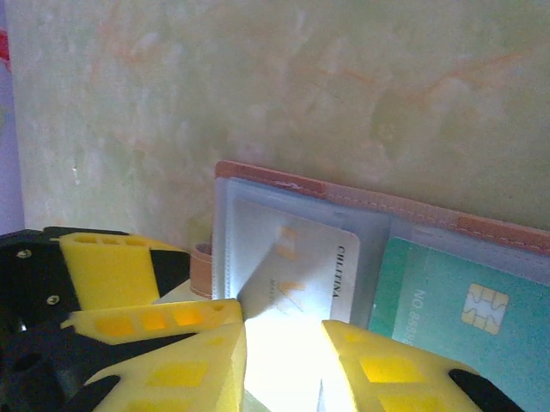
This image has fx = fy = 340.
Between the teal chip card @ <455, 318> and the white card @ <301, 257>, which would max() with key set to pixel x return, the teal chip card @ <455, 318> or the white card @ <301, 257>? the teal chip card
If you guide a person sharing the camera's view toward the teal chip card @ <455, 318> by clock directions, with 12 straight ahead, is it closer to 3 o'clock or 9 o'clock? 3 o'clock
